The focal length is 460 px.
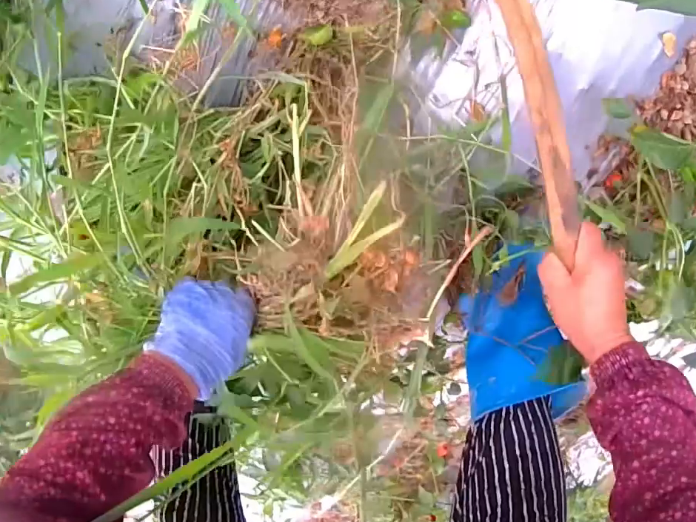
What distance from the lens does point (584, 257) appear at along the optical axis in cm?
34.4

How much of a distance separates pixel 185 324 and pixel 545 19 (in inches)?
18.40

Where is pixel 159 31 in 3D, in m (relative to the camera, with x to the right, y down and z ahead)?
(-0.210, -0.246, 0.419)

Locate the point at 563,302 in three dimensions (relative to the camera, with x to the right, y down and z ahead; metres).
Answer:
(0.185, 0.036, 0.361)

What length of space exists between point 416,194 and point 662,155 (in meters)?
0.286

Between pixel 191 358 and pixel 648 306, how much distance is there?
0.439m

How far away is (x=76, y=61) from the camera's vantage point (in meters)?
0.428

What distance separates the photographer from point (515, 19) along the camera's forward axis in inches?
11.71

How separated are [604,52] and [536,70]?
14.2 cm

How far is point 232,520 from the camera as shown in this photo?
427mm

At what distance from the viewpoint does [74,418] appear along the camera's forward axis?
290mm

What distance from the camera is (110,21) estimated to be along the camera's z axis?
406 millimetres

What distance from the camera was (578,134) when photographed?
0.458 metres

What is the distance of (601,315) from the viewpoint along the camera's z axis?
1.077ft

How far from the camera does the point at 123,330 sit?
1.322ft

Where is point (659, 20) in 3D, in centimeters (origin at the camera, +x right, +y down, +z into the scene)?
(32.2, -25.4, 34.4)

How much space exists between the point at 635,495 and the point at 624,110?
0.382m

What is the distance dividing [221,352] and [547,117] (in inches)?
13.45
